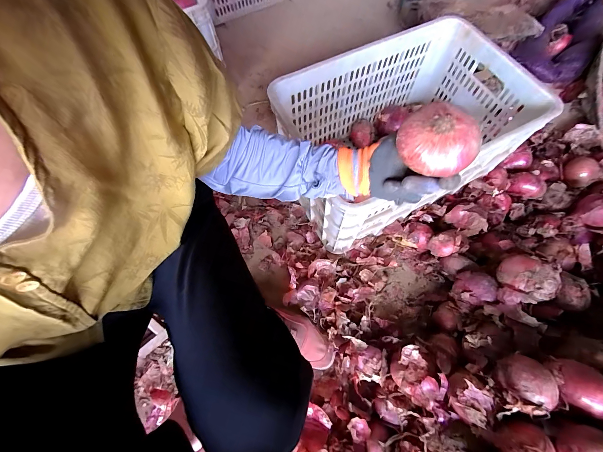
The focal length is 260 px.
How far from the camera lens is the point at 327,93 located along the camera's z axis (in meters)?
0.672

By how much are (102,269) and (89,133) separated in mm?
153

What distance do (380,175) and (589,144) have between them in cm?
94.6

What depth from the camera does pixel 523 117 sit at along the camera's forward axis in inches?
23.92

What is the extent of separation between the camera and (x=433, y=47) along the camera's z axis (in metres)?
0.691

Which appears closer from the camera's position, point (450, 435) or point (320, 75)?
point (450, 435)

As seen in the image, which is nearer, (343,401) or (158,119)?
(158,119)

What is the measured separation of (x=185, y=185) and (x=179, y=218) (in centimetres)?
5.3

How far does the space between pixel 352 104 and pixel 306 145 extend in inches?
18.62

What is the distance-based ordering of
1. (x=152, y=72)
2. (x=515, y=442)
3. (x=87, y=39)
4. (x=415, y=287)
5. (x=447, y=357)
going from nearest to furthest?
1. (x=87, y=39)
2. (x=152, y=72)
3. (x=515, y=442)
4. (x=447, y=357)
5. (x=415, y=287)

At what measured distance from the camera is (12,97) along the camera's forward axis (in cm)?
13.4

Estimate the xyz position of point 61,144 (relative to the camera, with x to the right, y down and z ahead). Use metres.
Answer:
(-0.145, -0.049, 0.160)

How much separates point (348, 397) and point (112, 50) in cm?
69.0

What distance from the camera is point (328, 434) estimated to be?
561 millimetres

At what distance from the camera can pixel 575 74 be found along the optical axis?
878 mm

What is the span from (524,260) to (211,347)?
24.25 inches

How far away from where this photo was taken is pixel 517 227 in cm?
69.0

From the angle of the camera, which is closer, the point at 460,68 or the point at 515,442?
the point at 515,442

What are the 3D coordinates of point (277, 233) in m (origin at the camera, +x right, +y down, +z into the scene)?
(-0.070, 0.021, 0.762)

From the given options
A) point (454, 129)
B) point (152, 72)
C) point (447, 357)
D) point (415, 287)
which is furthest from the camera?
point (415, 287)

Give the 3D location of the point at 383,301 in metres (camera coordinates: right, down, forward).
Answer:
(0.212, 0.194, 0.679)

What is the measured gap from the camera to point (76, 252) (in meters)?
0.214

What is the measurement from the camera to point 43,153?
15.2cm
